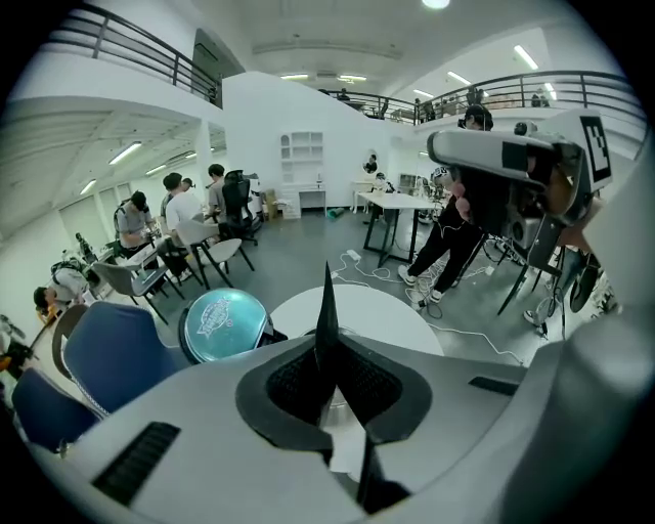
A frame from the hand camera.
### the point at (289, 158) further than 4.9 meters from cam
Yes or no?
No.

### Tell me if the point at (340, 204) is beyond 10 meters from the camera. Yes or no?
No.

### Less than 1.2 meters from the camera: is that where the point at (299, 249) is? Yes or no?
No.

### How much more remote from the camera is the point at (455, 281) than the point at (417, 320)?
Close to 1.06 meters.

